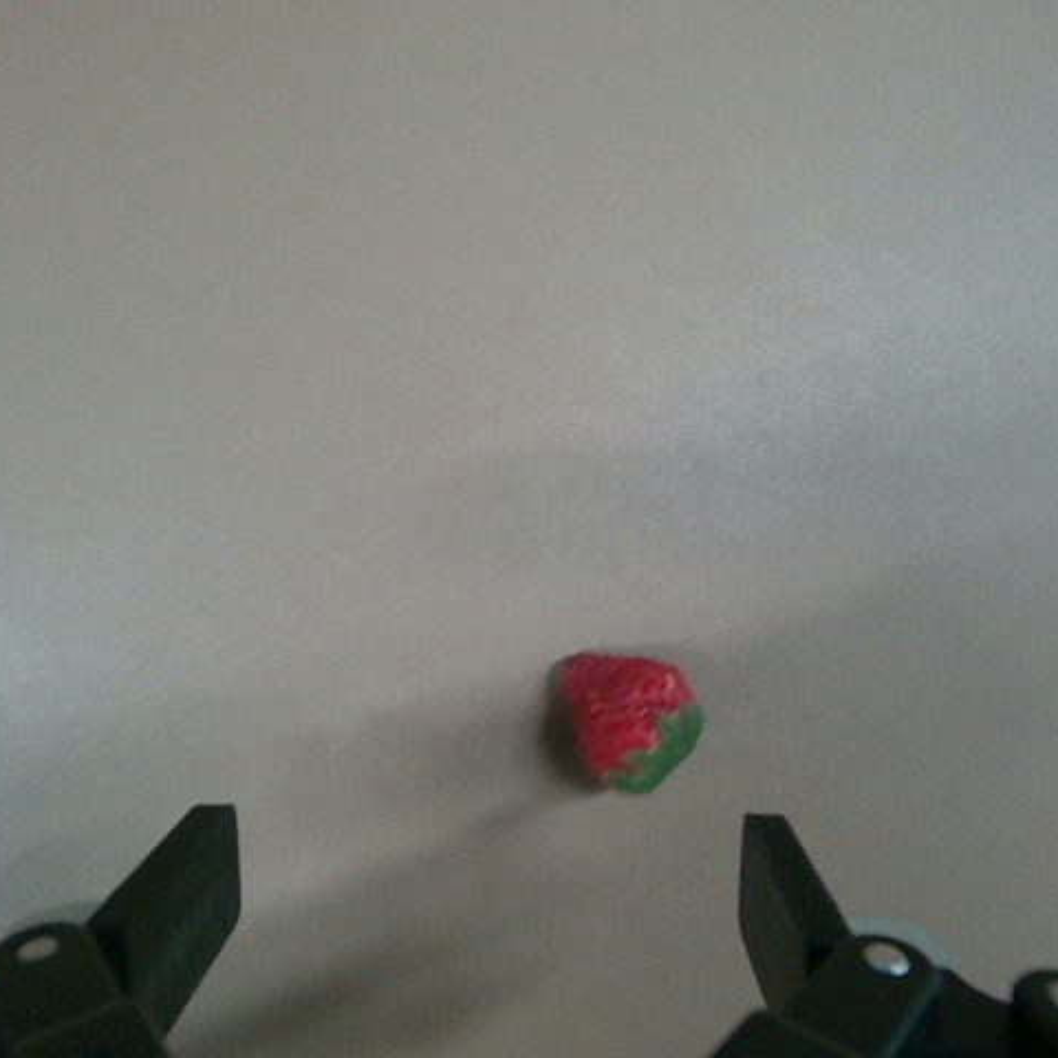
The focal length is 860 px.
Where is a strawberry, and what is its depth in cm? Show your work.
Position in the image: (624, 717)
Edge pixels: (612, 655), (658, 784)
Span in pixels = √((658 - 612)² + (784 - 655)²) = 137 px
Actual span ≈ 3.2 cm
Distance from the camera = focal length × actual span / span in pixels = 860 × 3.2 / 137 = 20.1 cm
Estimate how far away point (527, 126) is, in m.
0.231
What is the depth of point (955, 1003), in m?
0.102
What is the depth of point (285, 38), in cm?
22.0
